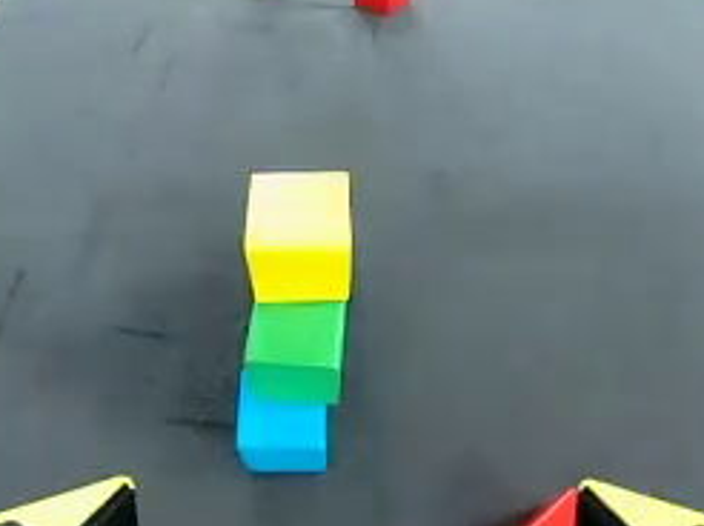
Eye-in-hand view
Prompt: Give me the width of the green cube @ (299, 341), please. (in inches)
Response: 1.2 inches

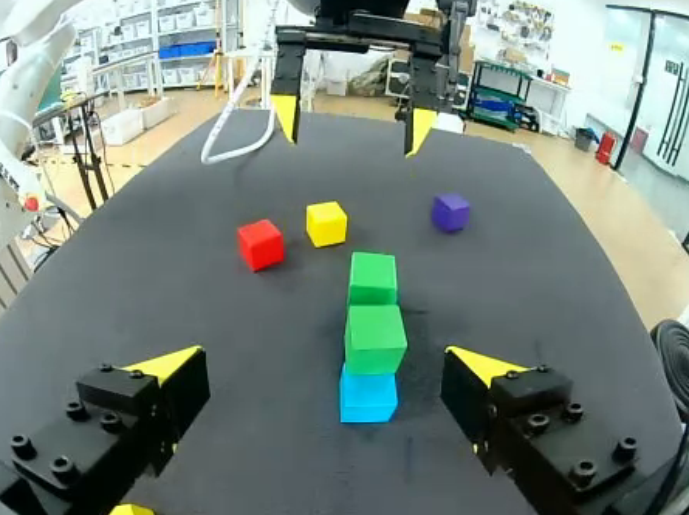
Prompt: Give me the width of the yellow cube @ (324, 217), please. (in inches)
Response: 1.4 inches

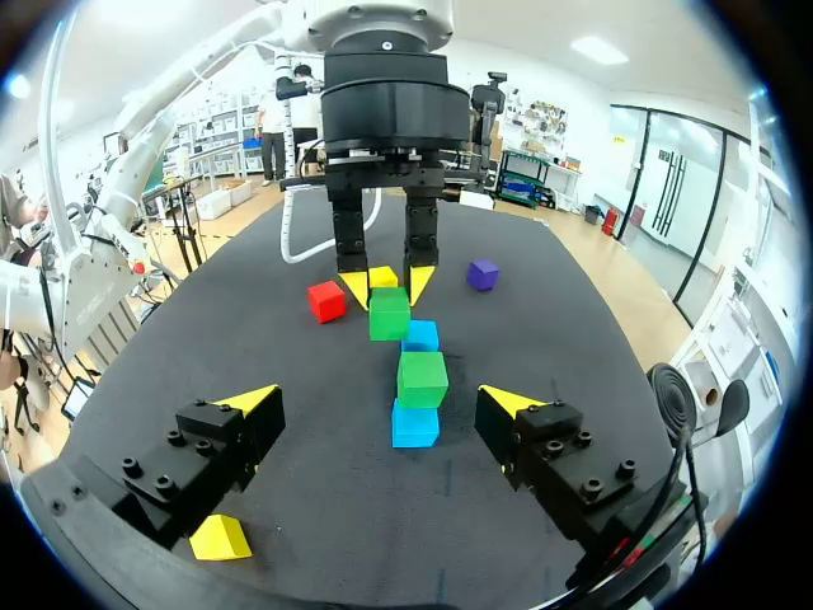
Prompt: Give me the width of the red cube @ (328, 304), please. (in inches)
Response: 1.4 inches

